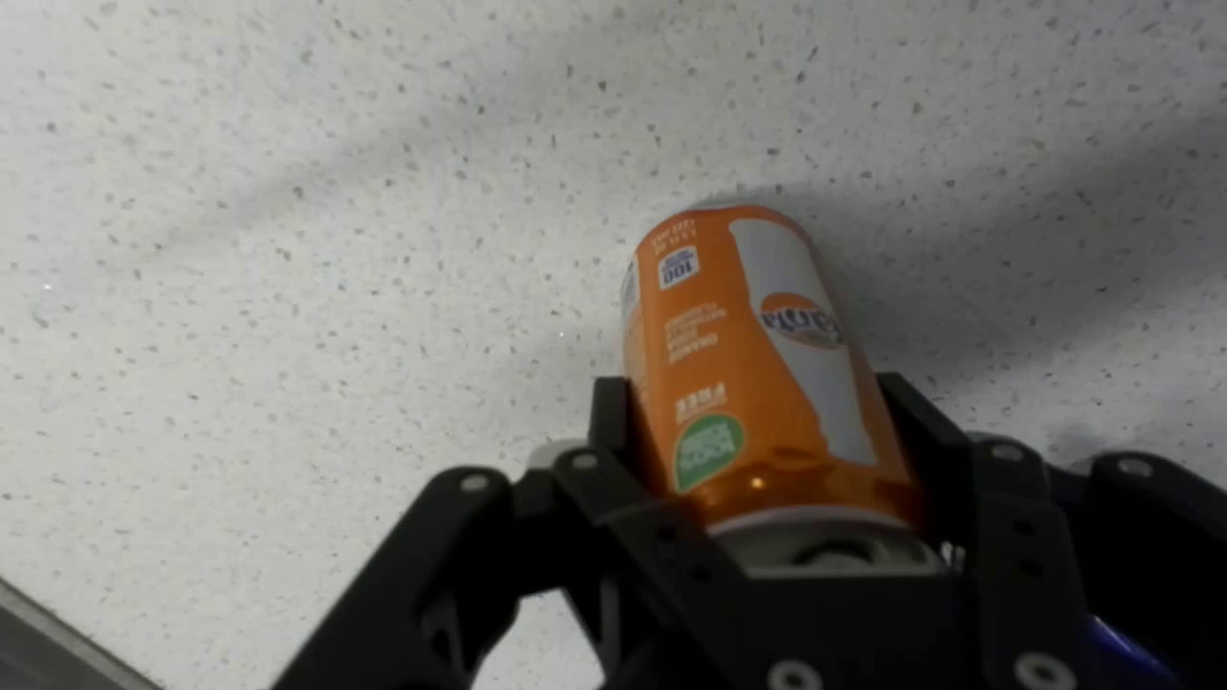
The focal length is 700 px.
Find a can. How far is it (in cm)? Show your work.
Position in the image: (738, 345)
Opposite edges: (642, 457), (869, 366)
Size in pixels = √((869 - 642)² + (457 - 366)²) = 245 px
Physical size ≈ 5.1 cm
Depth = focal length × physical size / size in pixels = 700 × 5.1 / 245 = 14.6 cm
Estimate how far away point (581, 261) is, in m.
0.207
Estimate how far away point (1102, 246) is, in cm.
21.1
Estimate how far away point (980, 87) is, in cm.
18.4
